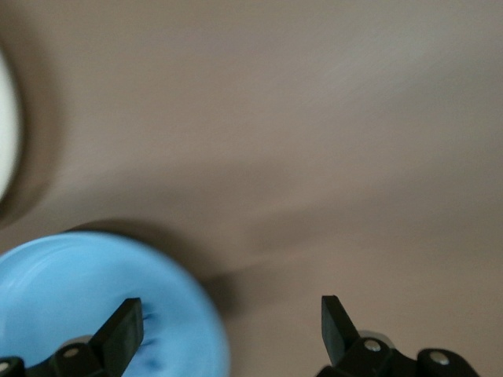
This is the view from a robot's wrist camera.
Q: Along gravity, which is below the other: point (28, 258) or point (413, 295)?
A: point (413, 295)
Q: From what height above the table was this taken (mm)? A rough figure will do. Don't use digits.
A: two hundred nineteen millimetres
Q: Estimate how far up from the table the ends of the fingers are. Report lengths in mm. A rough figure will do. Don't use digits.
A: sixty-seven millimetres
